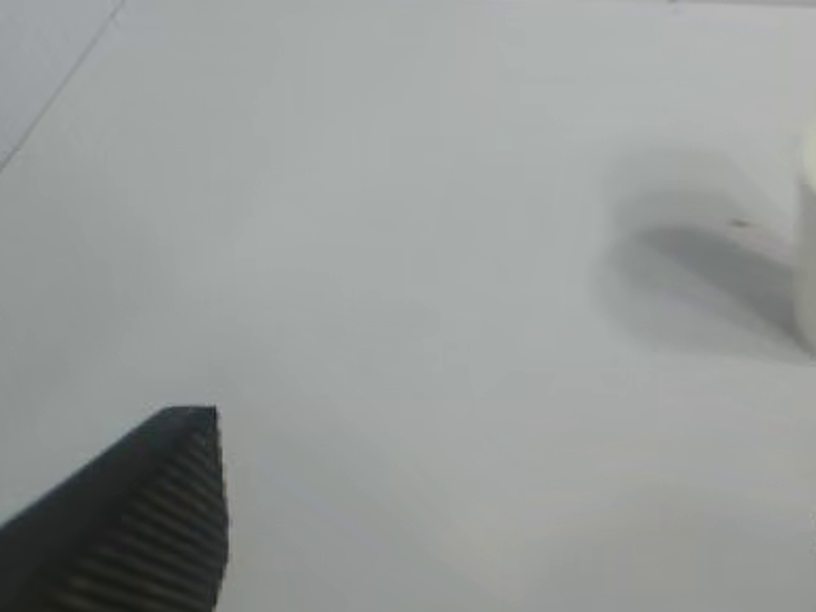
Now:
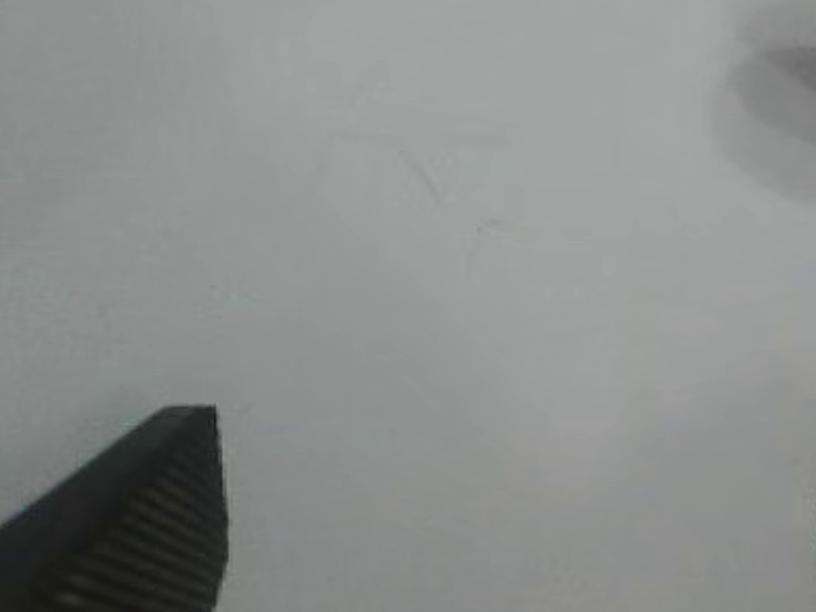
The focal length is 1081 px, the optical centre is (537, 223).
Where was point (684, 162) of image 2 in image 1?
[574, 329]
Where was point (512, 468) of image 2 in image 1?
[442, 594]
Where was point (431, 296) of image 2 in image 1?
[368, 457]
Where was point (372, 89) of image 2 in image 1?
[311, 286]
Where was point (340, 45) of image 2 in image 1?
[283, 251]
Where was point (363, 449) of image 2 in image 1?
[317, 590]
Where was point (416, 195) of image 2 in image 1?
[352, 373]
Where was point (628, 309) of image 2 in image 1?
[532, 454]
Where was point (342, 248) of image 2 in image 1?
[292, 422]
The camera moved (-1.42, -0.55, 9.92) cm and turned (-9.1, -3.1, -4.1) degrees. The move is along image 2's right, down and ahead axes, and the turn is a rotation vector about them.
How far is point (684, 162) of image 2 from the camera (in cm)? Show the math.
Match in image 1: (574, 329)
Lens distortion: small
Without the rotation = (574, 329) rotated by (9.1, 3.1, 4.1) degrees = (631, 162)
Disparity in x = 631 - 684 = -53 px
Pixels from centre = 631 - 537 = 94 px
Depth = (focal length * move right - pixels from centre * move ahead) / disparity = (1081 * (-1.42) - 94 * 9.92) / (-53) = (-1535.02 - 932.48) / (-53) = -2467.5 / (-53) = 46.6 cm
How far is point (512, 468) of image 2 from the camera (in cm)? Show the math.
Match in image 1: (442, 594)
Lens distortion: small
Without the rotation = (442, 594) rotated by (9.1, 3.1, 4.1) degrees = (484, 404)
Disparity in y = 404 - 468 = -64 px
Pixels from centre = 404 - 223 = 181 px
Depth = (focal length * move down - pixels from centre * move ahead) / disparity = (1081 * (-0.55) - 181 * 9.92) / (-64) = (-594.55 - 1795.52) / (-64) = -2390.07 / (-64) = 37.3 cm
